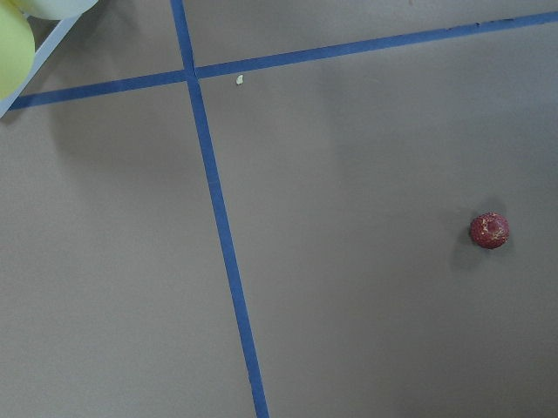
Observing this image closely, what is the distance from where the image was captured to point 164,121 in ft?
1.099

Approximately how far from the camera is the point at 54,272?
1.048ft

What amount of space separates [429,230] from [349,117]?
0.399ft

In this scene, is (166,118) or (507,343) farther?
(507,343)

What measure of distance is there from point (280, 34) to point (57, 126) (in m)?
0.200

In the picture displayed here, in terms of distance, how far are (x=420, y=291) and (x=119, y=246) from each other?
25.7 cm

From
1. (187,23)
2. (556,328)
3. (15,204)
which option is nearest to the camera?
(15,204)

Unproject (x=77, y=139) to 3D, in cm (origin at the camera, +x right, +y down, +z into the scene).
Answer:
(-16.3, -5.8, 32.6)

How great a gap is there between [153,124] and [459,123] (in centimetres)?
26.7

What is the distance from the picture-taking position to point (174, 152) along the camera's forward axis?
0.335 metres

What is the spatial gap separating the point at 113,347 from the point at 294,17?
1.029 feet

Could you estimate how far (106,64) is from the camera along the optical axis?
1.089 ft

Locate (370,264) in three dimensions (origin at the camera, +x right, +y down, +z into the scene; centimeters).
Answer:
(7.8, 4.6, 34.9)

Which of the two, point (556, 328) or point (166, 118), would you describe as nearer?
point (166, 118)

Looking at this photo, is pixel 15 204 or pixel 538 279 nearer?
pixel 15 204

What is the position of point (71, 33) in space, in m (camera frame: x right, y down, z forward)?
(-0.170, -0.145, 0.330)

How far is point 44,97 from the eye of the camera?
325 millimetres

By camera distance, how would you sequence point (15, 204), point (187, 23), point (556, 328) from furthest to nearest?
point (556, 328)
point (187, 23)
point (15, 204)

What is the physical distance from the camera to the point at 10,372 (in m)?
0.312

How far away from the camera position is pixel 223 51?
34.4 centimetres

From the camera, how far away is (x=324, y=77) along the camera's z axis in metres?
0.352

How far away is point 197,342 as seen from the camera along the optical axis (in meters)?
0.330
